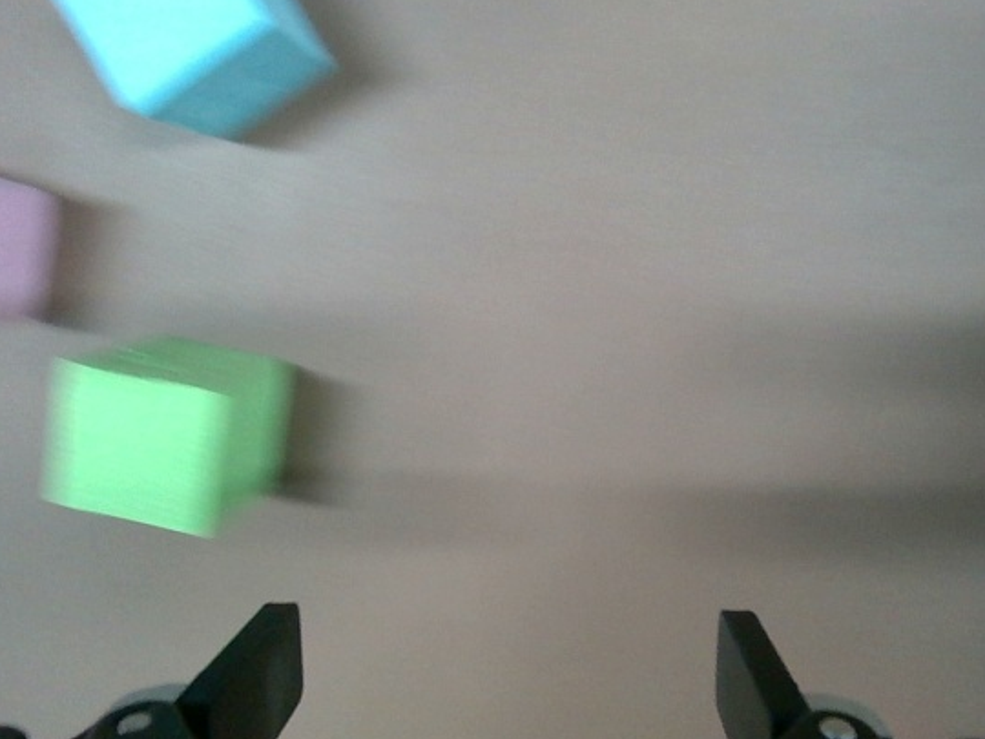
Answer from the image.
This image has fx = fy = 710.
The distance separating the green block at pixel (165,437) from the fingertips is 17.6 cm.
The z-distance from the camera to the blue block at pixel (176,26) is 23.6 cm.
Measured left/right from the fingertips, the pink block at pixel (8,241) sits 21.8 cm to the left.
The gripper is lined up with the blue block at pixel (176,26) once it moves 11.7 cm to the left and 17.4 cm up.
Measured along the approach axis, the fingertips are short of the pink block at pixel (8,241) by 13.8 cm.
